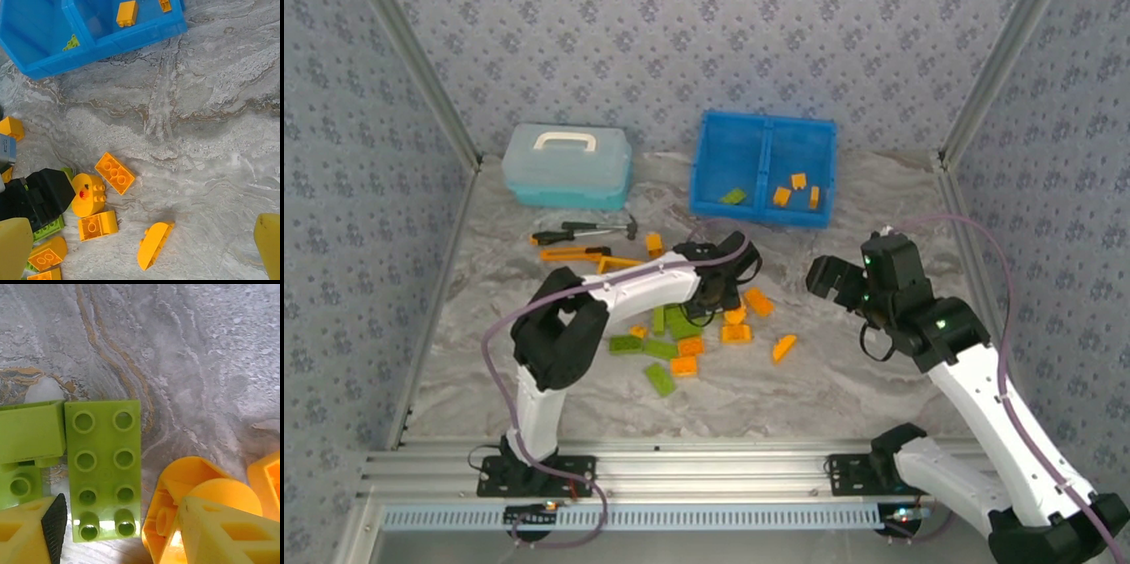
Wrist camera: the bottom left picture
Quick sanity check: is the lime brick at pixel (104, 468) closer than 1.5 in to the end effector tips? Yep.
